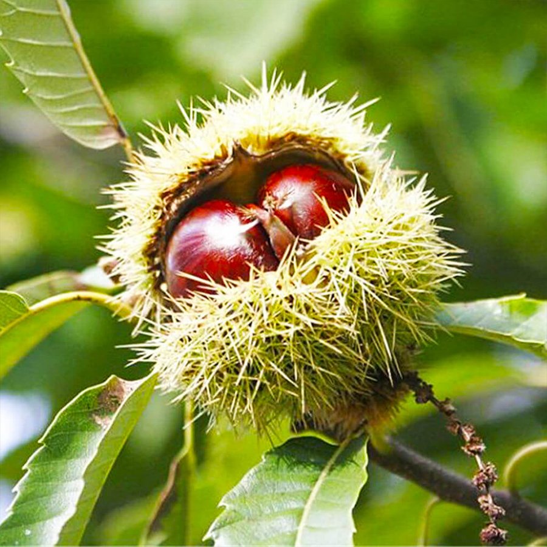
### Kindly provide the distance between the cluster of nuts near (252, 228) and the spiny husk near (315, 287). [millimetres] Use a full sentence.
The distance of the cluster of nuts near (252, 228) from the spiny husk near (315, 287) is about 22 mm.

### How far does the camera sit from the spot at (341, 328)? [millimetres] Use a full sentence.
Measured from the camera, the spot at (341, 328) is 319 mm away.

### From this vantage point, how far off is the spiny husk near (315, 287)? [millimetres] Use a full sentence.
The photo places the spiny husk near (315, 287) at a depth of 324 mm.

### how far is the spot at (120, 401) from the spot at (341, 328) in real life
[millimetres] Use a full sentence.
The straight-line distance between the spot at (341, 328) and the spot at (120, 401) is 52 mm.

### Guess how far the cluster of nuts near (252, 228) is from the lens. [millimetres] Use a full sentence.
From the lens, the cluster of nuts near (252, 228) is about 336 mm away.

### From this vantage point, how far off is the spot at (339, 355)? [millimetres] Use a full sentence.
The camera depth at the spot at (339, 355) is 323 mm.

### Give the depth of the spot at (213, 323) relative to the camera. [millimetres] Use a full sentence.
Measured from the camera, the spot at (213, 323) is 321 mm away.

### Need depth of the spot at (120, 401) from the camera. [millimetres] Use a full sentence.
The distance from the camera to the spot at (120, 401) is 331 mm.

